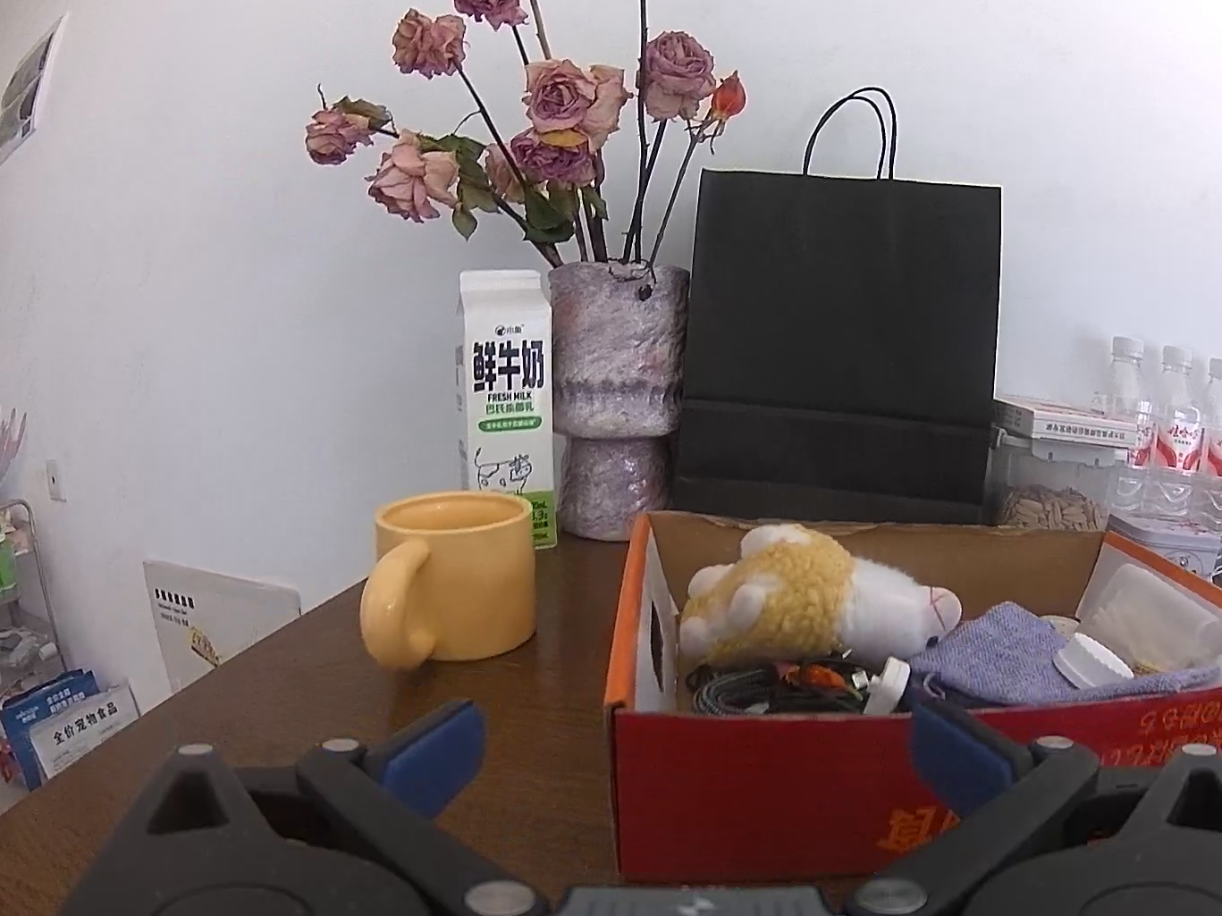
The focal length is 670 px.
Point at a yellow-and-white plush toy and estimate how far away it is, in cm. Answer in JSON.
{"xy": [798, 598], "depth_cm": 28.1}
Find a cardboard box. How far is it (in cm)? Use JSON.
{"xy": [808, 795], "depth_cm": 19.0}
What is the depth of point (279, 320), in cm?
71.0
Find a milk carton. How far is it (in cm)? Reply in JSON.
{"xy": [505, 356], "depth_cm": 49.8}
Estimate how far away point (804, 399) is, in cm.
52.5
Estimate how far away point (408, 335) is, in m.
0.68
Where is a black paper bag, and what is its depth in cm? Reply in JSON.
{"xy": [838, 372], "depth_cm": 51.4}
